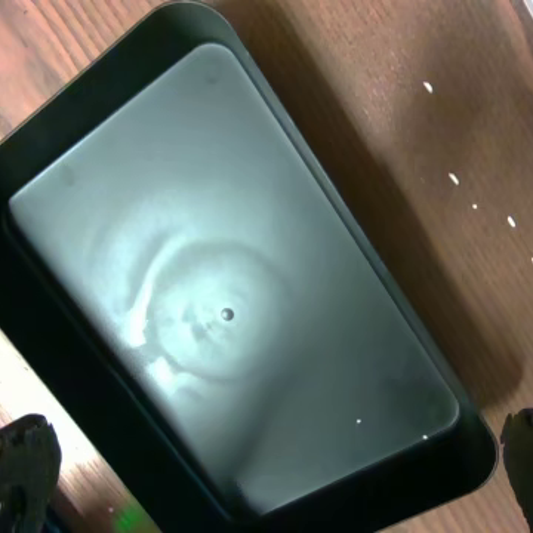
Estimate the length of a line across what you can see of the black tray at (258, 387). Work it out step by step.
Actual size ≈ 18.6 cm
Edges: (67, 408), (354, 224)
Apparent size = √((354 − 67)² + (408 − 224)²) = 341 px
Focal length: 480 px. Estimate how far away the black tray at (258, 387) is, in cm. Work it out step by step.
Depth = focal length × actual size / apparent size = 480 × 18.6 / 341 = 26.2 cm
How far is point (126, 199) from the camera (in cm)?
26.6
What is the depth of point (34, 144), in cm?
24.0
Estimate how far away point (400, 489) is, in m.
0.27
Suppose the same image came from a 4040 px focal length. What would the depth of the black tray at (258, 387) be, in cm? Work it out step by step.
Depth = focal length × actual size / apparent size = 4040 × 18.6 / 341 = 220.4 cm
